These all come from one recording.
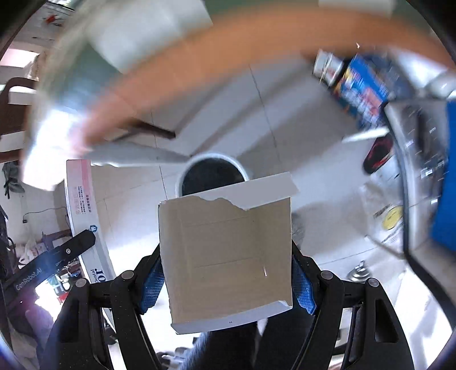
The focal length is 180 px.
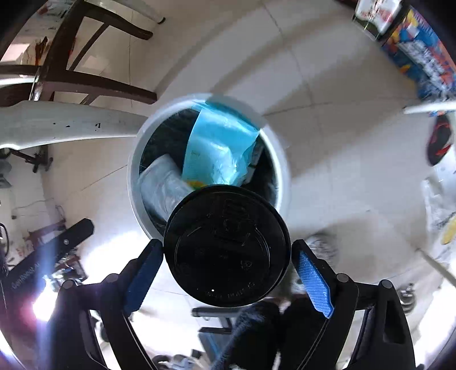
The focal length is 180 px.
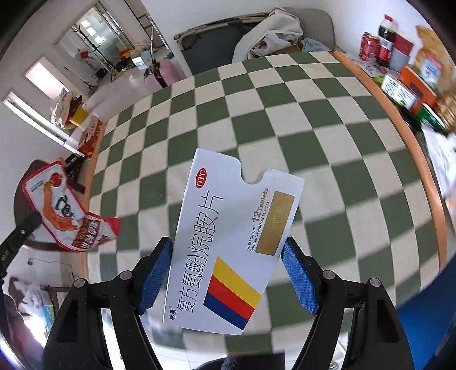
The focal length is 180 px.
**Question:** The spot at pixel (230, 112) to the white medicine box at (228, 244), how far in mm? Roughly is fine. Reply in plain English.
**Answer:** Approximately 327 millimeters.

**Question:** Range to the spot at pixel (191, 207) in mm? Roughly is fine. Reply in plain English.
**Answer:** That's 102 millimeters.

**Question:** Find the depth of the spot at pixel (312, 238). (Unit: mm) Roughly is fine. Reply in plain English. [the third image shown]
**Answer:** Its depth is about 237 millimeters.

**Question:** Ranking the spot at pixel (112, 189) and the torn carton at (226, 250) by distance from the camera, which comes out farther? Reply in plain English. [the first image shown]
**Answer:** The spot at pixel (112, 189) sits farther back.

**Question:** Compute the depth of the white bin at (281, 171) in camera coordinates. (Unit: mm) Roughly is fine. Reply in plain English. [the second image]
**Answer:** It's about 188 millimeters away.

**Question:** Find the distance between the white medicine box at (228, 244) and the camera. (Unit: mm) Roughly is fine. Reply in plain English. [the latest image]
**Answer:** Maybe 104 millimeters.

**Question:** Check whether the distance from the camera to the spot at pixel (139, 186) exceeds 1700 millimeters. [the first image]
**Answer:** no

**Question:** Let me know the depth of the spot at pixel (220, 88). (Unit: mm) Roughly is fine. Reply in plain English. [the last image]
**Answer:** I'd say 396 millimeters.

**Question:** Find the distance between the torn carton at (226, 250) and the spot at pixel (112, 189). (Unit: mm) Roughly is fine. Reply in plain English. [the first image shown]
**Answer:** Looks like 1227 millimeters.

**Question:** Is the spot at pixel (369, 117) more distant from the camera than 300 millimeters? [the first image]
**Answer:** yes

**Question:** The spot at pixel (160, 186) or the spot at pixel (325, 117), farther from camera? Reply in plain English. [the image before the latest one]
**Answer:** The spot at pixel (325, 117).

